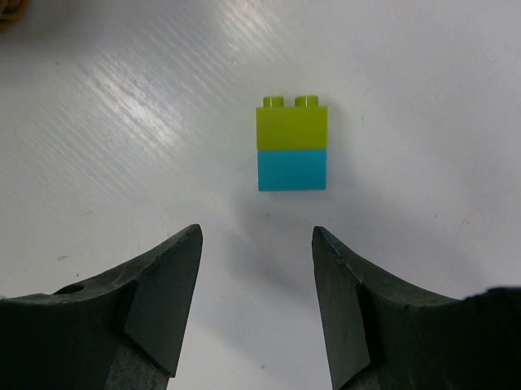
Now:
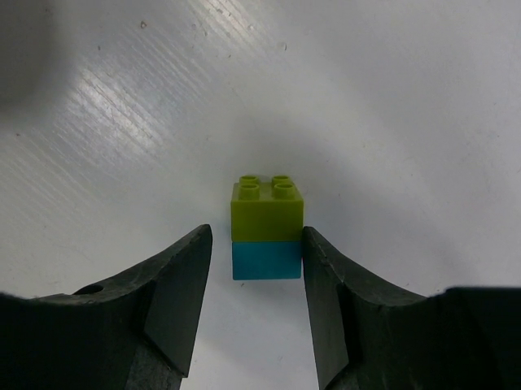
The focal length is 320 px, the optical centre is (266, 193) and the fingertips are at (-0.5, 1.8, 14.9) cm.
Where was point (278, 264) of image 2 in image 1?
[304, 173]
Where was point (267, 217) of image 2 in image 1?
[291, 124]
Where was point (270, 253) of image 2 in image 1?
[294, 161]
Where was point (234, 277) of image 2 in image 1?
[260, 188]
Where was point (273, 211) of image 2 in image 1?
[297, 118]
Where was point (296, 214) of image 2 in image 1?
[320, 121]
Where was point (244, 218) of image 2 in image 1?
[269, 126]
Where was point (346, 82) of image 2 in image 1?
out of view
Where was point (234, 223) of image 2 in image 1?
[260, 131]
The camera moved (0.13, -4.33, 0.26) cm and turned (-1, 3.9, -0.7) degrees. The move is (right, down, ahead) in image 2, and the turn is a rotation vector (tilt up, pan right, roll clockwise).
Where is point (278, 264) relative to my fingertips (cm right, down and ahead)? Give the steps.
Match in image 1: (304, 173)
Lens distortion: small
Without the rotation = (304, 173) rotated by (1, -3.9, 0.7) degrees = (282, 168)
Shift in y = 168 - 264 = -96 px
Pixels from centre = 168 - 193 = -25 px
Depth = (focal length * move down - pixels from centre * move ahead) / shift = (320 * (-4.33) - (-25) * 0.26) / (-96) = (-1385.6 - (-6.5)) / (-96) = -1379.1 / (-96) = 14.4 cm
Right of the camera = (x - centre x) * depth / focal length = (278 - 266) * 14.4 / 320 = 0.5 cm
Down from the camera = (y - centre y) * depth / focal length = (264 - 193) * 14.4 / 320 = 3.2 cm
Offset = (right, down, depth) - fingertips = (0.5, 3.2, 14.4) - (-0.5, 1.8, 14.9) = (1.0, 1.4, -0.5) cm
Would the fingertips close on that exact spot? yes
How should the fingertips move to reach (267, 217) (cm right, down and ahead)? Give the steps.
Match in image 1: (291, 124)
Lens distortion: small
Without the rotation = (291, 124) rotated by (1, -3.9, 0.7) degrees = (270, 119)
Shift in y = 119 - 217 = -98 px
Pixels from centre = 119 - 193 = -74 px
Depth = (focal length * move down - pixels from centre * move ahead) / shift = (320 * (-4.33) - (-74) * 0.26) / (-98) = (-1385.6 - (-19.24)) / (-98) = -1366.36 / (-98) = 13.9 cm
Right of the camera = (x - centre x) * depth / focal length = (267 - 266) * 13.9 / 320 = 0.0 cm
Down from the camera = (y - centre y) * depth / focal length = (217 - 193) * 13.9 / 320 = 1.0 cm
Offset = (right, down, depth) - fingertips = (0.0, 1.0, 13.9) - (-0.5, 1.8, 14.9) = (0.5, -0.8, -1.0) cm
Would the fingertips close on that exact spot? maybe
